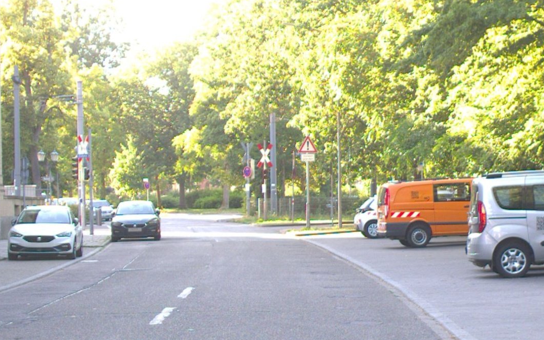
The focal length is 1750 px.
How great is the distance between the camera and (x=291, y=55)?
260 feet

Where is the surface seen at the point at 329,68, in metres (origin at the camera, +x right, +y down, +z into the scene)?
(2.30, -3.99, 69.89)

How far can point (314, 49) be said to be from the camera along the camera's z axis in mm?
72225

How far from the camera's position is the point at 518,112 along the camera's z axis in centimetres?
4867

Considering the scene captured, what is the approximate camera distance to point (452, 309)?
24.6 meters

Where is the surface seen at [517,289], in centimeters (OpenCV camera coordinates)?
(400, 192, 2848)

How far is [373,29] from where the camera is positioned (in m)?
65.6

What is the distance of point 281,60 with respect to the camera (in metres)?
77.9

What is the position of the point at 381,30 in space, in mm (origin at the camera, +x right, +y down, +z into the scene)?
(4010, -5070, 64563)

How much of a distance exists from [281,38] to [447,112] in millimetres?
21802

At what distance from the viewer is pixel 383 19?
216ft

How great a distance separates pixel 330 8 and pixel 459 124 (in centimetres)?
1457

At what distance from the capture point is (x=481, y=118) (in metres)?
54.2

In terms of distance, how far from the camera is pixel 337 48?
6648 cm
